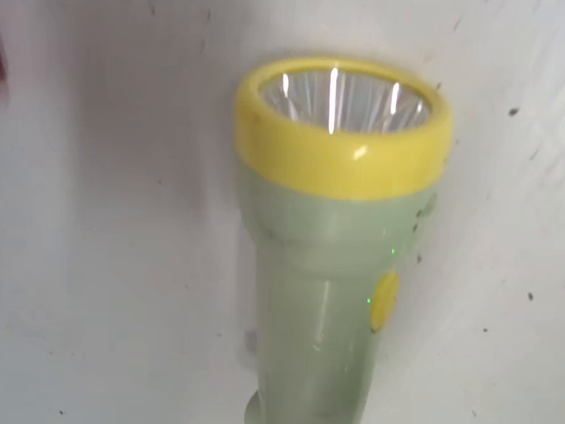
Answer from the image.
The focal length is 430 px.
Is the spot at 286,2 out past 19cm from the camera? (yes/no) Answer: no
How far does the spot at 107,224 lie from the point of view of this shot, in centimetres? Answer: 16.8cm
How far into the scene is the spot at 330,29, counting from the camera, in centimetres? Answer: 10.8cm
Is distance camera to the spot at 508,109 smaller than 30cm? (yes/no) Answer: yes
